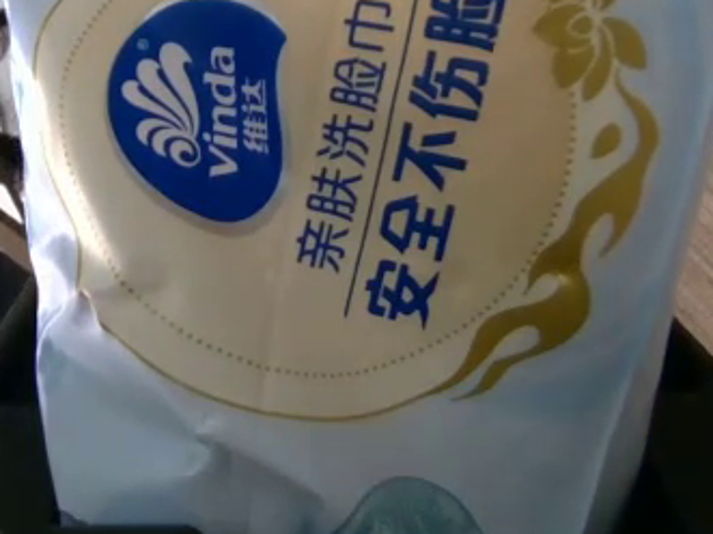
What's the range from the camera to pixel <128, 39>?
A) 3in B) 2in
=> A
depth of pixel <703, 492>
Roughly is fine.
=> 3in.
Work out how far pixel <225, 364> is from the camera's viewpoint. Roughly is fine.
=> 3in.
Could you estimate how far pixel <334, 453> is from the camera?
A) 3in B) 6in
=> A
